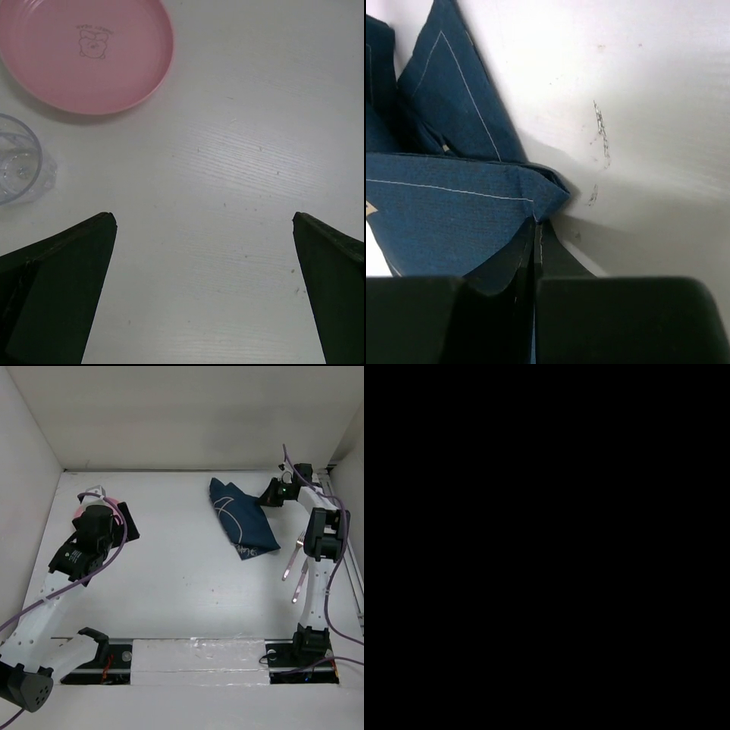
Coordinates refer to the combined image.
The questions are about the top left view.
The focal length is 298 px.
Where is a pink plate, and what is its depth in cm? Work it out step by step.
Pixel: (84, 54)
Edge pixels: (1, 57), (172, 57)
Size in the image = 172 - 1 = 171 px
Physical size ≈ 19.4 cm
Depth = focal length · physical size / size in the image = 298 · 19.4 / 171 = 33.8 cm
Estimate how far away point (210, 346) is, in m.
0.370
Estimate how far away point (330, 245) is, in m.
0.103
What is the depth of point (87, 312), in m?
0.118
